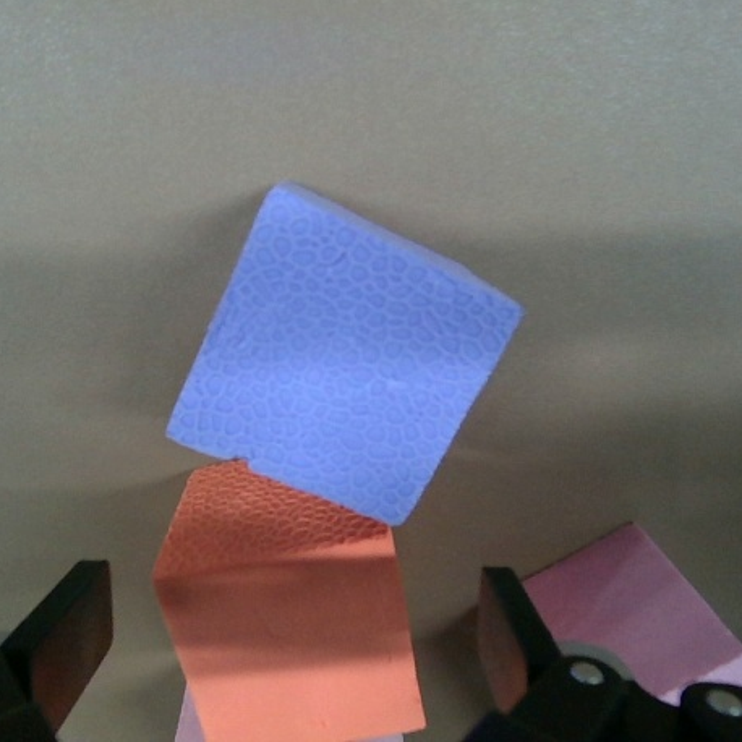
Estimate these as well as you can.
Which is nearer to bumping into the top border of the picture: the pink block @ (616, 597) or the blue block @ (353, 345)?
Answer: the blue block
Turn the image a quarter turn counterclockwise. Which of the blue block @ (353, 345) or the pink block @ (616, 597) would then be further right?
Answer: the pink block
If the camera image were flipped horizontally, on which side of the orange block @ (277, 584) would the pink block @ (616, 597) appear, left or right?
Answer: left
Suppose a robot labels objects in order along a horizontal pass, and the pink block @ (616, 597) gets a later label than the blue block @ (353, 345). Did it start at the left or right?
Answer: left
To touch the pink block @ (616, 597), would the camera have to travel farther than the blue block @ (353, 345) is from it?
Answer: yes
